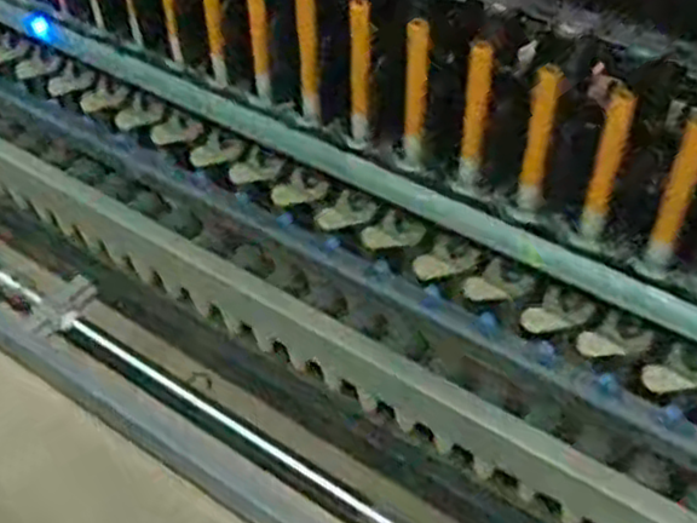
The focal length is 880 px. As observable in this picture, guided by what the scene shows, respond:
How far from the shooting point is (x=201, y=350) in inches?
63.62

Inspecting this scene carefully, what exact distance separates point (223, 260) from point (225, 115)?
27.2 centimetres

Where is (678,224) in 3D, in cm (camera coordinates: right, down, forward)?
(30.5, -3.5, 81.4)

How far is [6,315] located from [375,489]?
79.7 cm

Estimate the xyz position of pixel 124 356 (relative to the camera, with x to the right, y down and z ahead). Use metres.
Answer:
(-0.413, 0.173, 1.625)

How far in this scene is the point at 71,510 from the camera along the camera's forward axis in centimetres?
152.3

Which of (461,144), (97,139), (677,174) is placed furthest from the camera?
(97,139)

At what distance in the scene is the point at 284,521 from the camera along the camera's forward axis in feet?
4.702

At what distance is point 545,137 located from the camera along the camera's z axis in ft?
2.739

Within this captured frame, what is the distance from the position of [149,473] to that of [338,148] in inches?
31.22

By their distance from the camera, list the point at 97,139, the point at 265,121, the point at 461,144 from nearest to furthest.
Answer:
1. the point at 461,144
2. the point at 265,121
3. the point at 97,139

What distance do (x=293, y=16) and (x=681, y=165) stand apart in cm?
42.8

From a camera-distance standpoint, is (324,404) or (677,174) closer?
(677,174)

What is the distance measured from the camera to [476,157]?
0.885m

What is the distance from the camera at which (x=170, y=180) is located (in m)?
1.239

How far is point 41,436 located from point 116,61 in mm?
780

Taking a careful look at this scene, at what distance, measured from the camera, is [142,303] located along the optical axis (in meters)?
1.622

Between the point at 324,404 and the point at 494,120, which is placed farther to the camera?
the point at 324,404

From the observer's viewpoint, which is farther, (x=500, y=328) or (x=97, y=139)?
(x=97, y=139)

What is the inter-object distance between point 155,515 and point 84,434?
22.1 cm

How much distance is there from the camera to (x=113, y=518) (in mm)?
1503

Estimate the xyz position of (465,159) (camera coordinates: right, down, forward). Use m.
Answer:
(0.119, -0.105, 0.894)

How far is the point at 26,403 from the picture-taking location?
1626 mm
